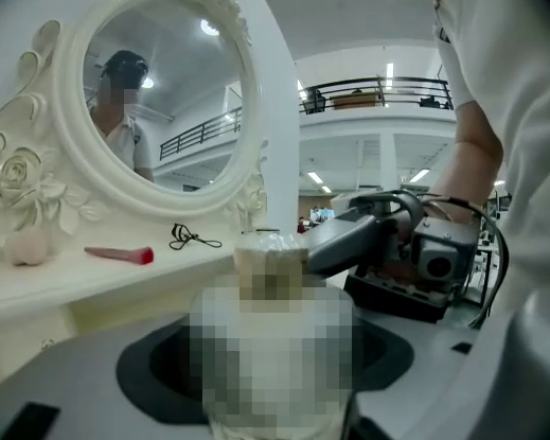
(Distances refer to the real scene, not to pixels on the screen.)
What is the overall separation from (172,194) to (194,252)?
0.375 feet

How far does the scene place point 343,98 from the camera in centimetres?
263.1

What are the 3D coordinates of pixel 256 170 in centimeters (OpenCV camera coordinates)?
(-5.5, -15.5, 48.2)

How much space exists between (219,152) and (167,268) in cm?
393.7

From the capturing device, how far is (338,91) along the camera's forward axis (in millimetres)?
2663

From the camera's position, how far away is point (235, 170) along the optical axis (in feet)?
1.365

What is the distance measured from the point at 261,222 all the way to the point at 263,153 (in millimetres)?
231

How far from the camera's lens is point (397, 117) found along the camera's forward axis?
1.933 meters

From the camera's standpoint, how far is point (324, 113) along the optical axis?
2538 mm

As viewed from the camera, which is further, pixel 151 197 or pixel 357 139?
pixel 357 139

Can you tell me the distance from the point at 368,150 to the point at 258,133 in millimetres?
3351

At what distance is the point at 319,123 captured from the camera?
2.620 meters

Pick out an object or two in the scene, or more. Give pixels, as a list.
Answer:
- ornate oval mirror (164,93)
- cap (268,262)

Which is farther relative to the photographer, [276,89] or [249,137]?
[276,89]

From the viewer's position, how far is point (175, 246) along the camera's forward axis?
0.684 ft

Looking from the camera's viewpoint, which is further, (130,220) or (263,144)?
(263,144)

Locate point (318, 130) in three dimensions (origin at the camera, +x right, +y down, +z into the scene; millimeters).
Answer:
(794, -1616, 2664)

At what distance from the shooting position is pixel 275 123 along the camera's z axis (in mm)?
599
